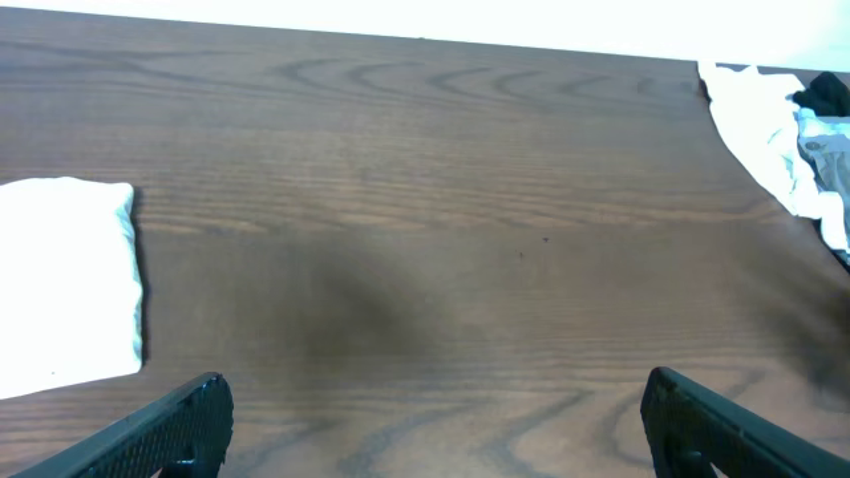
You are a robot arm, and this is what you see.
**side-to-side offset of the white cloth at column 69, row 271 from fingertips
Measure in inches.**
11 in to the left

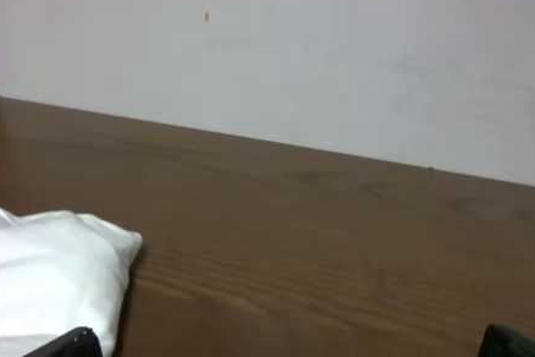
**side-to-side offset of the white cloth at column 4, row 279 from fingertips
Measure in inches.**
7 in to the left

